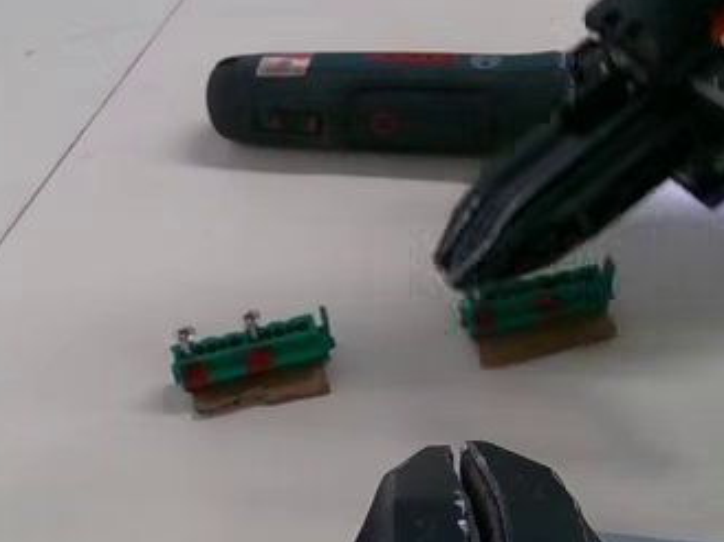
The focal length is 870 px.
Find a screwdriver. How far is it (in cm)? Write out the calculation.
Location: (386, 100)
Opposite edges: (387, 53), (387, 153)
Span in pixels = 153 - 53 = 100 px
Actual span ~ 3.6 cm
Depth = focal length * actual span / span in pixels = 870 * 3.6 / 100 = 31.3 cm
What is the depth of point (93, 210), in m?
0.33
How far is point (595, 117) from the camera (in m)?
0.23
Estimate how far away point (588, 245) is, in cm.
29.3
